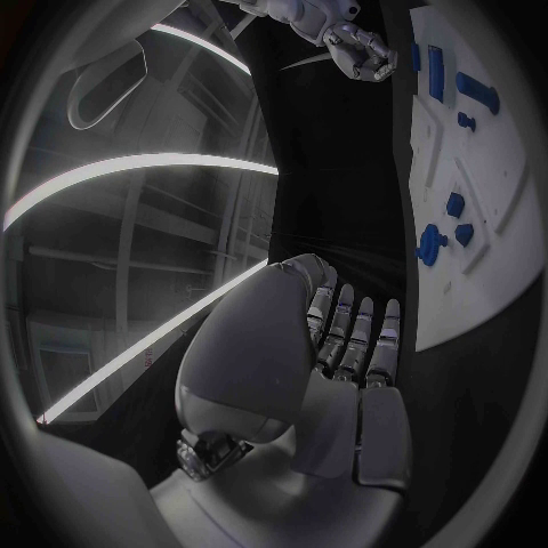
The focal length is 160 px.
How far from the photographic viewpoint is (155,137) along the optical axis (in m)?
1.515

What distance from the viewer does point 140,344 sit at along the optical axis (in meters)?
1.069

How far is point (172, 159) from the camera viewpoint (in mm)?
1174
